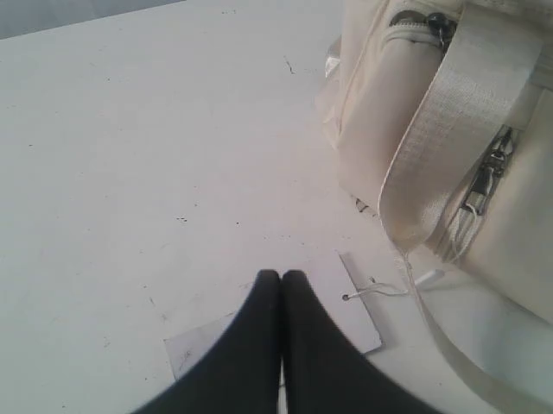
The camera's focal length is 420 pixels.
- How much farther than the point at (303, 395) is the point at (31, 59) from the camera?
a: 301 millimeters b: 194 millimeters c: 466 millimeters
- c
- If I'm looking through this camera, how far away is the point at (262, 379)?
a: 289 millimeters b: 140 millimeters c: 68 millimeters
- c
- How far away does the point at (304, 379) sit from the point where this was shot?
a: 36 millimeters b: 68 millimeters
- b
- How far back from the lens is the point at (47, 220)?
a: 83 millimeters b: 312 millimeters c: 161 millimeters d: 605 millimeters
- b
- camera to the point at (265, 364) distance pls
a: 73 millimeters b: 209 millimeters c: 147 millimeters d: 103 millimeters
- a
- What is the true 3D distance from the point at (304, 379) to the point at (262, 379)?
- 7 millimeters
